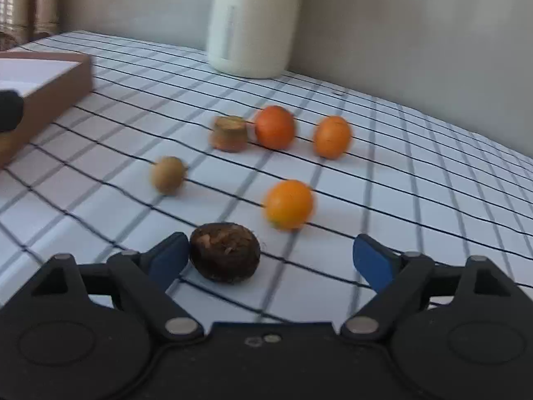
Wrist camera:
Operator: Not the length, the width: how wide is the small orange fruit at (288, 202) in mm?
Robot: 32 mm.
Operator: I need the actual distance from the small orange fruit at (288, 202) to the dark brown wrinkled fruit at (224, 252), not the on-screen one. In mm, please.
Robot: 66 mm.
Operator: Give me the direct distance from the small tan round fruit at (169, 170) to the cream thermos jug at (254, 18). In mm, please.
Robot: 292 mm.
